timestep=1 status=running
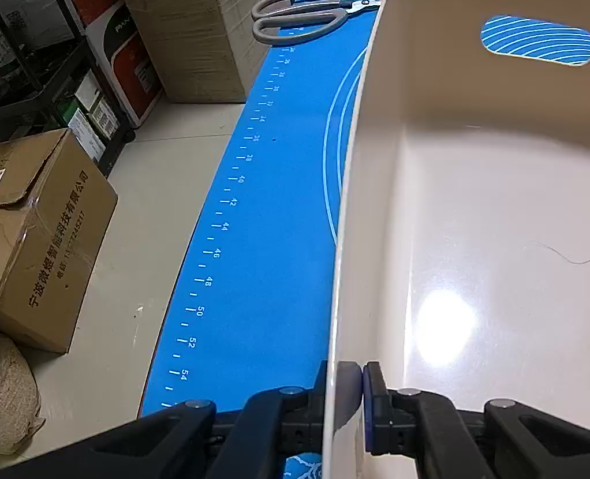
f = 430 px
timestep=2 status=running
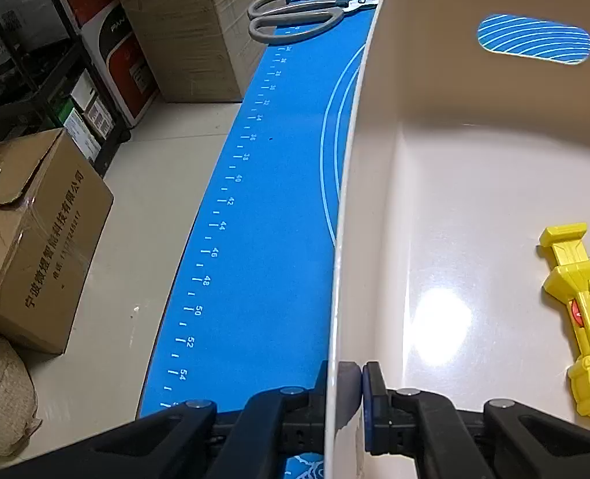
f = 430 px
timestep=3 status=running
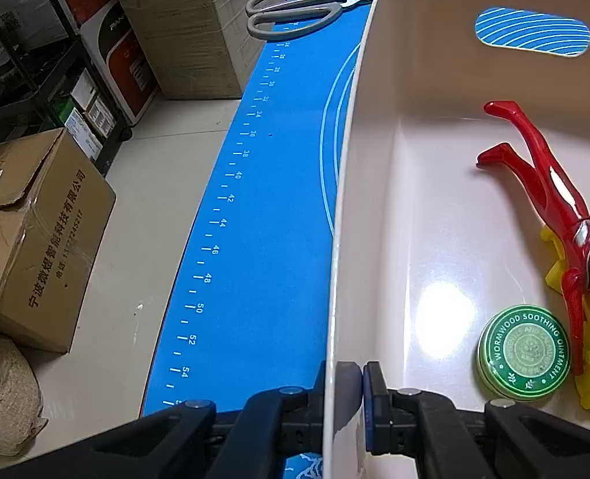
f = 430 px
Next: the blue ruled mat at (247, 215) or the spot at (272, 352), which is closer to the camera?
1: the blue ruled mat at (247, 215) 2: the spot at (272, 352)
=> 2: the spot at (272, 352)
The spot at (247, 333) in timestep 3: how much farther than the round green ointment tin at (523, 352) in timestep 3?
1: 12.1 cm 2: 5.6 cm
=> 2: 5.6 cm
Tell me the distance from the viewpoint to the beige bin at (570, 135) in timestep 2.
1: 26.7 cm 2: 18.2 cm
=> 1: 26.7 cm
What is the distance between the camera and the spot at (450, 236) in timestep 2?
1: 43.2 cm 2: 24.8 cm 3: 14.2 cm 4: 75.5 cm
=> 2: 24.8 cm
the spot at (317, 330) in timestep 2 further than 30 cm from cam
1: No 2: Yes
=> 1: No
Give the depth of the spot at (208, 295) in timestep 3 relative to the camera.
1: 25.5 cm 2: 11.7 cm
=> 1: 25.5 cm
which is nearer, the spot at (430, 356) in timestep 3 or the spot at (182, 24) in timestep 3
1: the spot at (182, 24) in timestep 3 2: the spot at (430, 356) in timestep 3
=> 2: the spot at (430, 356) in timestep 3
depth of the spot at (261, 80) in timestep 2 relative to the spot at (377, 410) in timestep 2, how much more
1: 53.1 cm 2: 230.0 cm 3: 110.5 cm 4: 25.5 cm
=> 4: 25.5 cm
